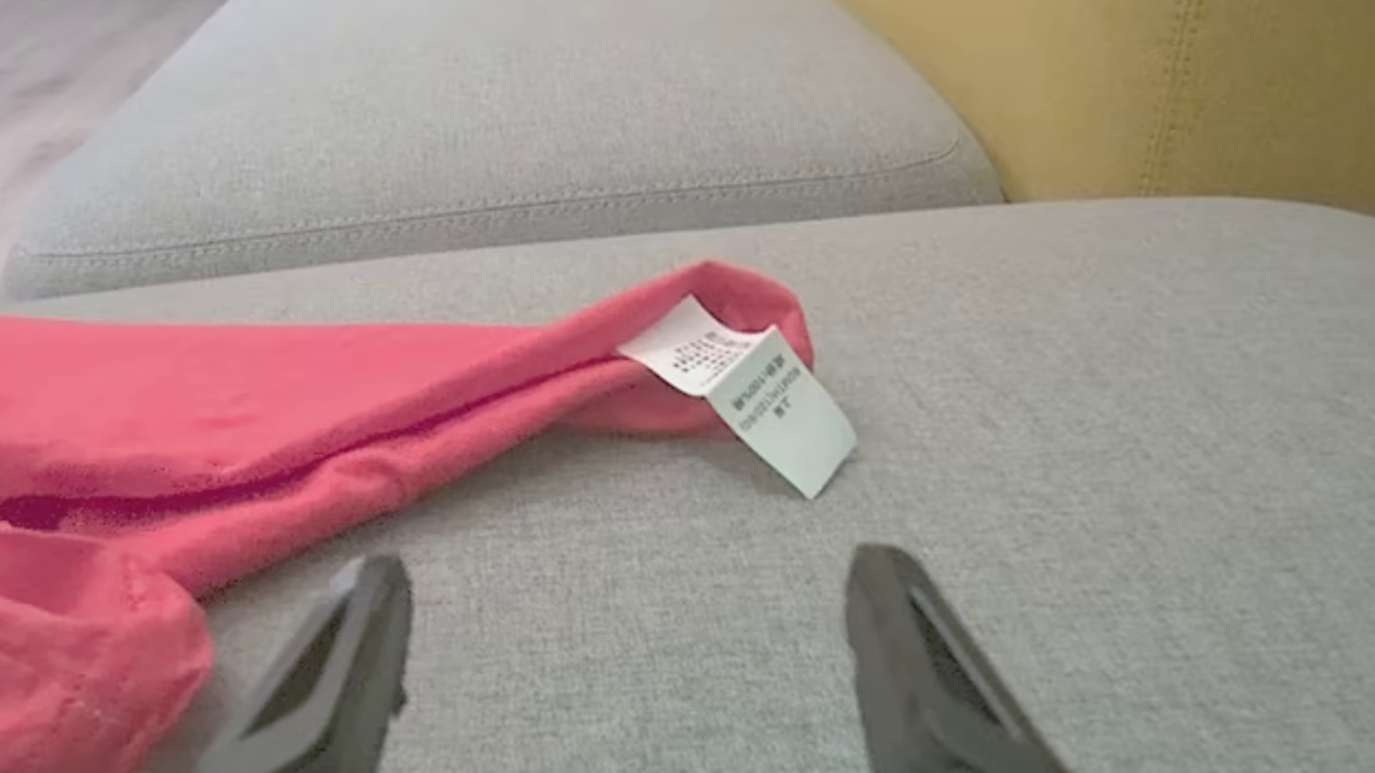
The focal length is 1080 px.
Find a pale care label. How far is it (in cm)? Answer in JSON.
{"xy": [723, 363], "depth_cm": 25.1}
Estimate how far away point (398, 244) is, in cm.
54.9
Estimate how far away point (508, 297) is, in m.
0.349
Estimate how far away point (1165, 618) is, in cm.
20.8
